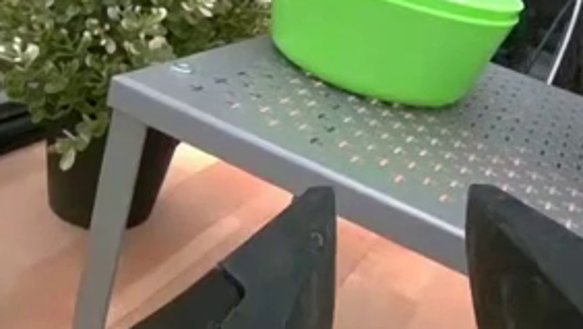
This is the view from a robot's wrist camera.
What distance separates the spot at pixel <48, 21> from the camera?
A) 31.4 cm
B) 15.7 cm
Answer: A
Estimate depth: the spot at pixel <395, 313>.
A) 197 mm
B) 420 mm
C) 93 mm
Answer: B
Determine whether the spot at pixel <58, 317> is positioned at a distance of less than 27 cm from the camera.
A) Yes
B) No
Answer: B
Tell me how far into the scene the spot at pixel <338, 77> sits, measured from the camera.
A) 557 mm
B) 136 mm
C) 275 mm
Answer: C
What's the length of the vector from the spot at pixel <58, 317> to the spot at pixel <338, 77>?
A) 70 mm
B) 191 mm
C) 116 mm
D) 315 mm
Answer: B
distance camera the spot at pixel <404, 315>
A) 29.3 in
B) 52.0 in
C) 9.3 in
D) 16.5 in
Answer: D
